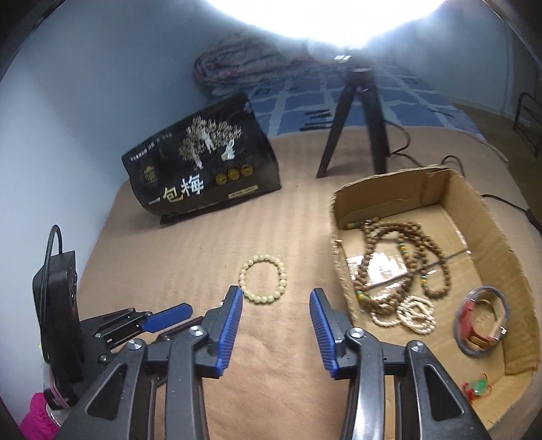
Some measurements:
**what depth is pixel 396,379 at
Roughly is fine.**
roughly 6 centimetres

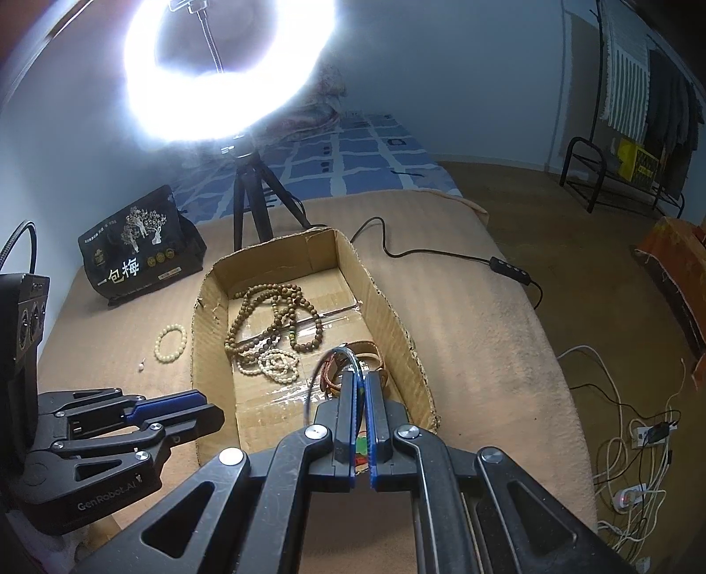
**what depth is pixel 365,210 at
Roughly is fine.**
roughly 46 centimetres

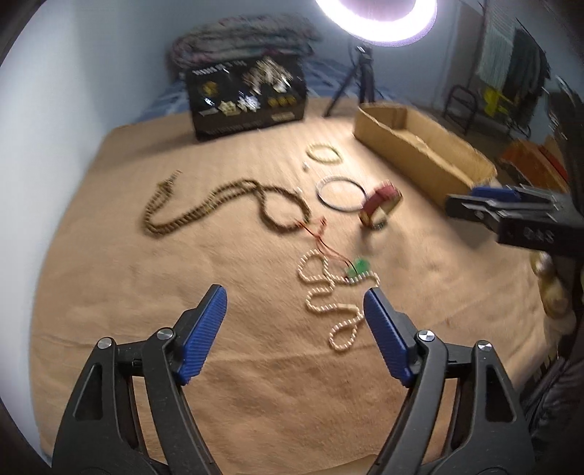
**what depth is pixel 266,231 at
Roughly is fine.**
roughly 26 centimetres

